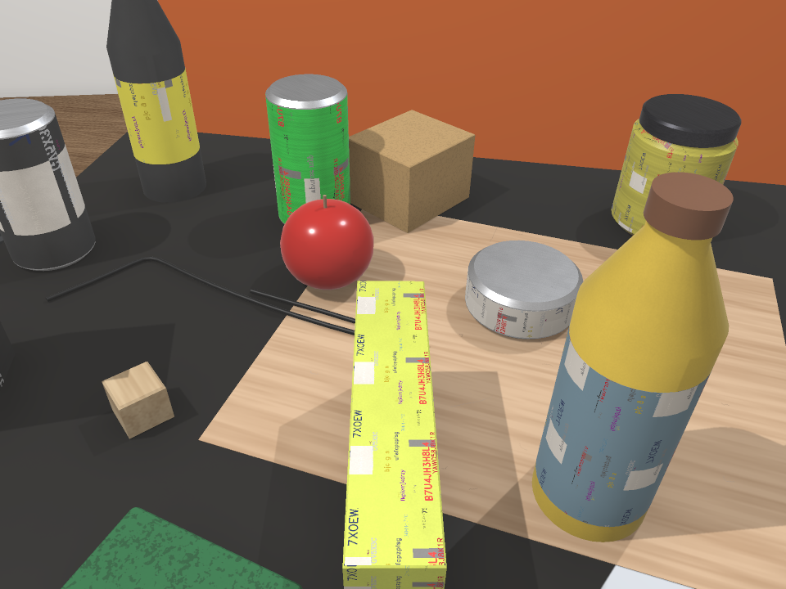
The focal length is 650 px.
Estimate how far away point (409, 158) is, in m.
0.55
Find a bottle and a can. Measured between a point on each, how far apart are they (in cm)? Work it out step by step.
Bottle: at (634, 364), depth ≈ 27.3 cm
Can: at (309, 140), depth ≈ 52.2 cm
Gap in the image plane ≈ 22.7 cm
Depth gap = 52.2 - 27.3 = 24.9 cm
Distance = sqrt(gap in the image plane^2 + depth gap^2) = sqrt(22.7^2 + 24.9^2) = 33.7 cm
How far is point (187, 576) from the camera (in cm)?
29.9
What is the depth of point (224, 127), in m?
0.88
